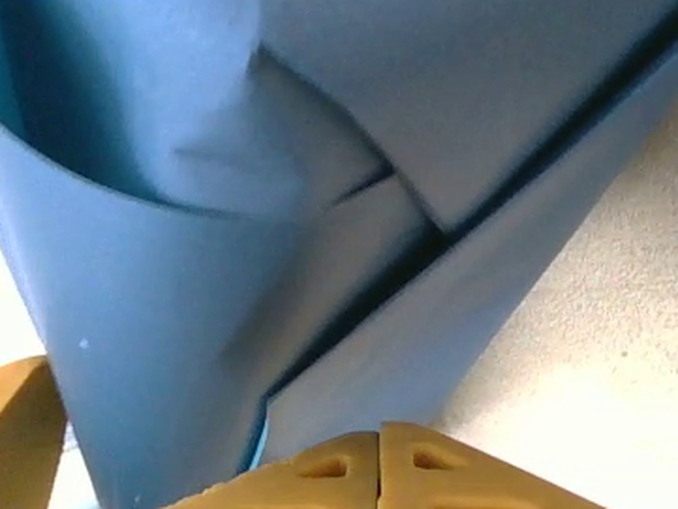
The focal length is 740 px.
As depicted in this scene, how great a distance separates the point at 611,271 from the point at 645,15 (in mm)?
55

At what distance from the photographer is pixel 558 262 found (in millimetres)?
129

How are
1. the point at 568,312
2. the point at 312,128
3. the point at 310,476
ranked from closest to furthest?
1. the point at 312,128
2. the point at 310,476
3. the point at 568,312

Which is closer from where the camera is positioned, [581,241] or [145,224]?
[145,224]

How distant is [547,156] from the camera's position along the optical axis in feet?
0.27

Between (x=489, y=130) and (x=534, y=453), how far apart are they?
10.3 cm

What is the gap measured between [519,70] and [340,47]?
2.0 centimetres

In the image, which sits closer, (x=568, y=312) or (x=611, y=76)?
(x=611, y=76)

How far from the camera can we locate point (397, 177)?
0.07 metres

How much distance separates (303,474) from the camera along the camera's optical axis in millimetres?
81

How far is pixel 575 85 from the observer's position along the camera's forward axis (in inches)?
2.93

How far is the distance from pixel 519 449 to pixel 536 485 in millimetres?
86

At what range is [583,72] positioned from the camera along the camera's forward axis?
0.242 feet

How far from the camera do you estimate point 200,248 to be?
0.06m

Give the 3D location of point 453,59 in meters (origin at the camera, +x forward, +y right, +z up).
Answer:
(0.063, 0.010, 0.017)

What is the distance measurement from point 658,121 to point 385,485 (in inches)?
2.23

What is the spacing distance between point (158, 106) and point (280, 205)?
1.3 cm

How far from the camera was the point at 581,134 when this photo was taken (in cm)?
8.2

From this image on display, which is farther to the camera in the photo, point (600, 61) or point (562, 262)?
point (562, 262)

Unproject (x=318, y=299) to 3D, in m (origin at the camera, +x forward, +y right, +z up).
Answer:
(0.074, -0.002, -0.004)

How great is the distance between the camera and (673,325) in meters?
0.11

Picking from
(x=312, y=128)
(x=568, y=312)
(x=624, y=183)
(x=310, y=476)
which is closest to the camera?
(x=312, y=128)

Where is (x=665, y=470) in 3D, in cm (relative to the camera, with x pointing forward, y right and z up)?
(12.4, 5.5, -3.6)
